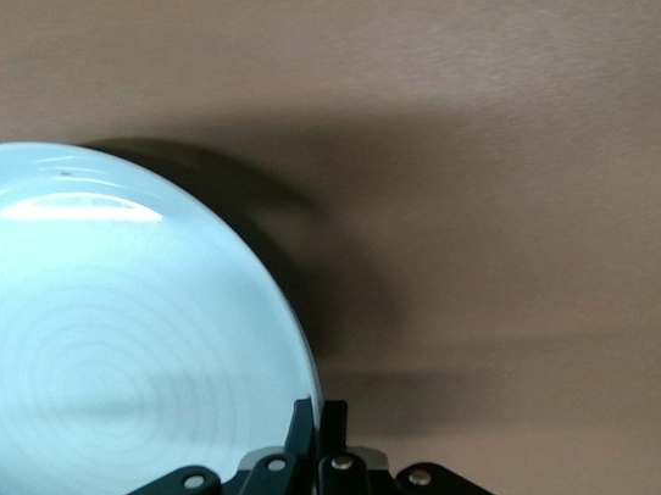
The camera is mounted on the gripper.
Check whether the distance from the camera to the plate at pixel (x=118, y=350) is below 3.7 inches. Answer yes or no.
No.
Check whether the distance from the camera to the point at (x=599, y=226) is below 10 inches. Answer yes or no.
Yes.
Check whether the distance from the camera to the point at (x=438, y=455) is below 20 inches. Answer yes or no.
Yes.
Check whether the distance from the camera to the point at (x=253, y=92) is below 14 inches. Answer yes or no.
Yes.
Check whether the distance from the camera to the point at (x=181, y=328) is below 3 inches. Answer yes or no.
No.
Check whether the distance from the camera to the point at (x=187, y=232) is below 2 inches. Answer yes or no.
No.
